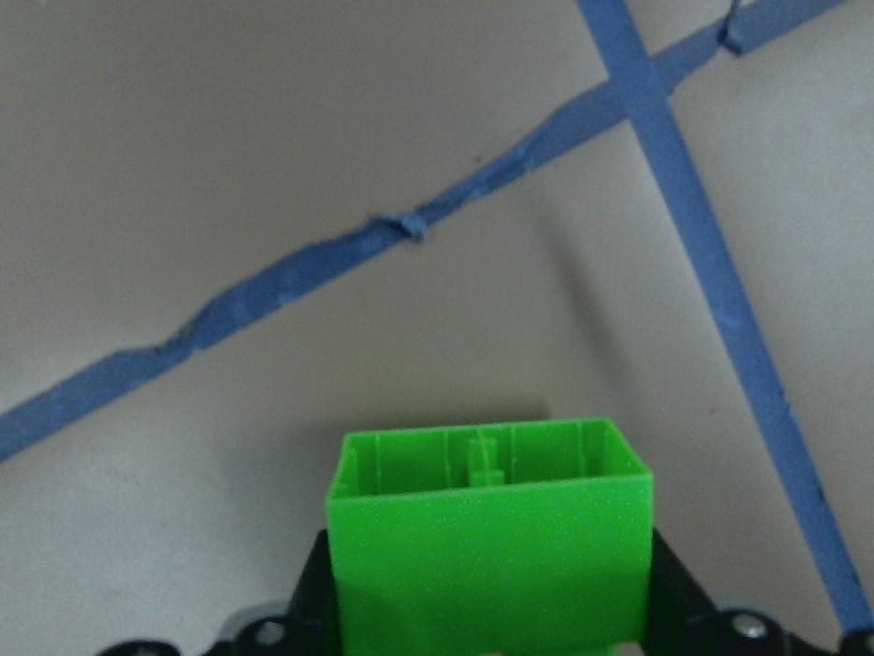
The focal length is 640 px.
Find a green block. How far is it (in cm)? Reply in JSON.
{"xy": [499, 539], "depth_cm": 11.9}
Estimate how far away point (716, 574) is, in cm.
17.9
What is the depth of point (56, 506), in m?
0.16
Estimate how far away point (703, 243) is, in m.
0.16
